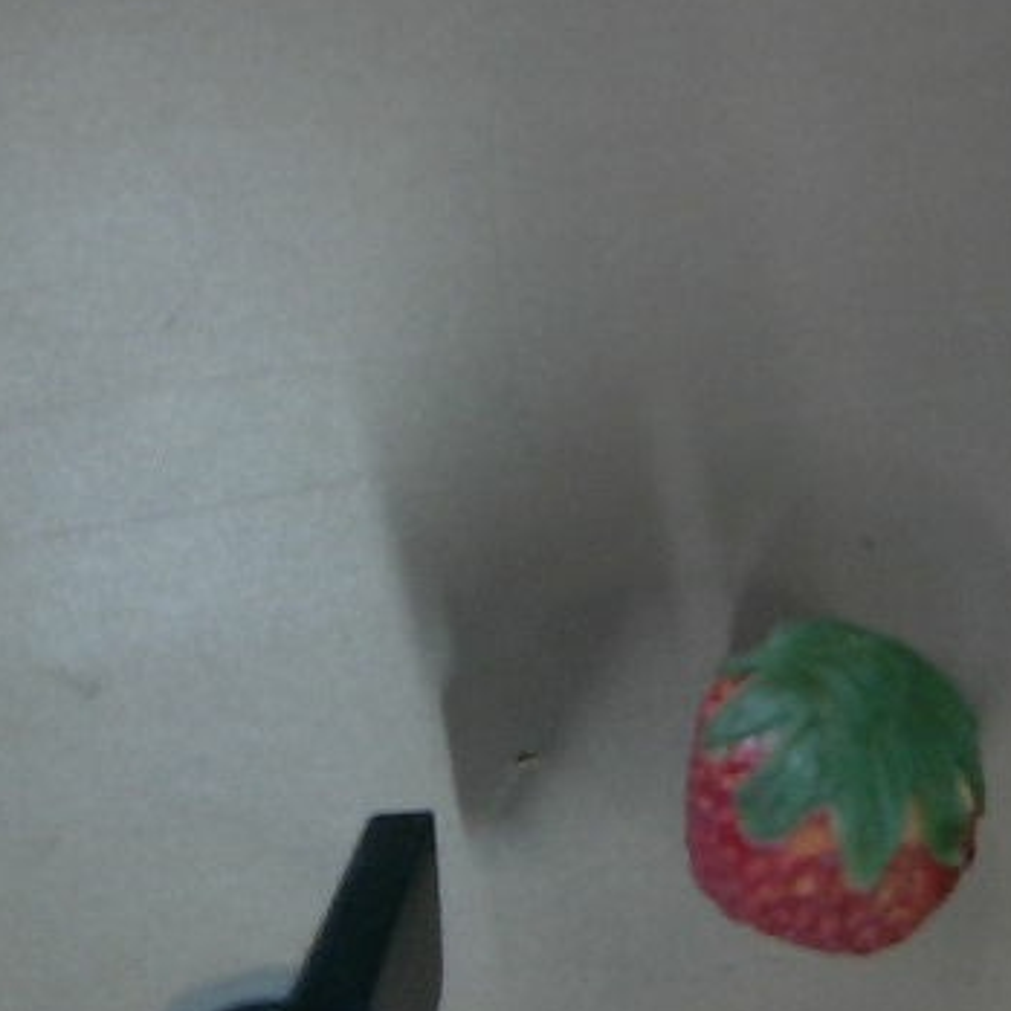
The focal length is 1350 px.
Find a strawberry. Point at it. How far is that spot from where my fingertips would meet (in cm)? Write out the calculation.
Where the fingertips would meet: at (740, 868), depth ≈ 16.0 cm
Strawberry: at (838, 772), depth ≈ 13.0 cm
Ahead = object depth - fingertip depth = 13.0 - 16.0 = -3.0 cm
Right of the fingertips ≈ 0.7 cm
Down from the fingertips ≈ -2.0 cm
Straight-line distance = √(ahead² + right² + down²) = √((-3.0)² + 0.7² + (-2.0)²) = 3.7 cm
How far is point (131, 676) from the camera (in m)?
0.157
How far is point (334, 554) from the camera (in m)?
0.152
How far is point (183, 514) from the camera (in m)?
0.151
